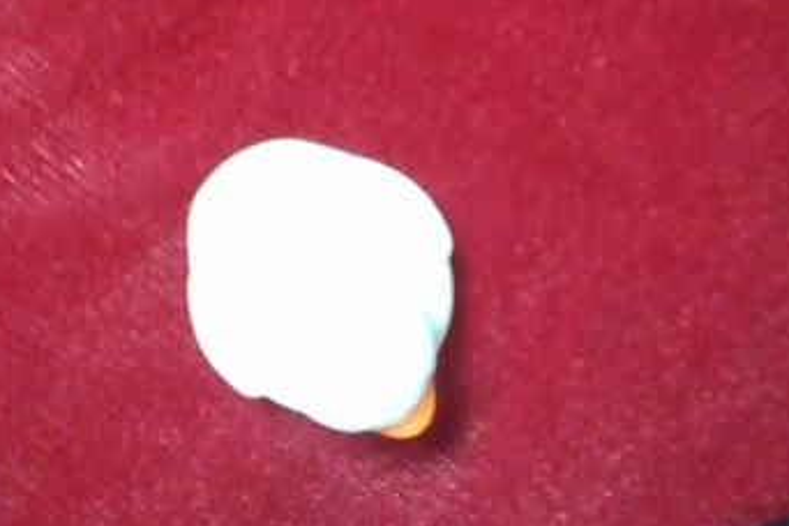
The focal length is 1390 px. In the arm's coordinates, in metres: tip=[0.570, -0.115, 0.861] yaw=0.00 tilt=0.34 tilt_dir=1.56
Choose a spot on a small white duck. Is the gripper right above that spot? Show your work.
Small white duck: at (317, 314)
Where the gripper would land: (367, 248)
Offset right in the image ≈ -0.009 m
Offset up in the image ≈ -0.010 m
Image right, in the arm's axes = (cos(yaw), sin(yaw)) = (cos(0.00), sin(0.00)) = (1.000, 0.000)
Image up, in the arm's axes = (-sin(yaw), cos(yaw)) = (0.000, 1.000)
Move = offset right * image right + offset up * image up = -0.009 * (1.000, 0.000) + (-0.010) * (0.000, 1.000) = (-0.009, -0.010) m
Goal = tip + move = (0.570, -0.115) + (-0.009, -0.010) = (0.561, -0.125) m
Distance to move = sqrt((-0.009)^2 + (-0.010)^2) = 0.013 m
Lined up (within 0.02 m)? 0.013 < 0.02, so yes
